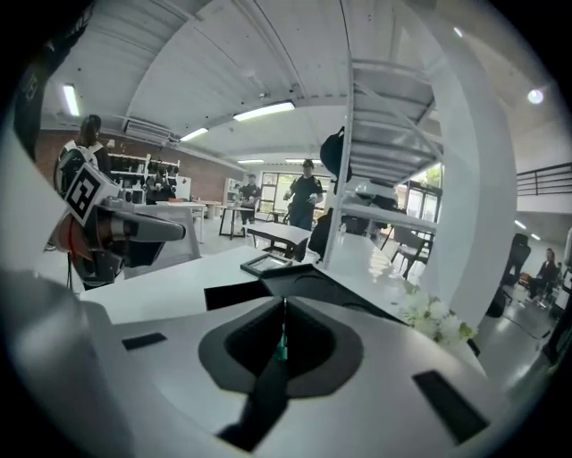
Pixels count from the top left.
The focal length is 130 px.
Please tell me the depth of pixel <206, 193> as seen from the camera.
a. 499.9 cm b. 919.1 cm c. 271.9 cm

a

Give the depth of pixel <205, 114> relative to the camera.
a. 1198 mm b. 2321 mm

b

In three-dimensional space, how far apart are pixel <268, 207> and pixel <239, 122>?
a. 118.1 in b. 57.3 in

a

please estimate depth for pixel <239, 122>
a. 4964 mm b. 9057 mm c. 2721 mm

c

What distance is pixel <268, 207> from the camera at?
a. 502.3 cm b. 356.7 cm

a

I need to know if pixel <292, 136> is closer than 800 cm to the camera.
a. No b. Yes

b

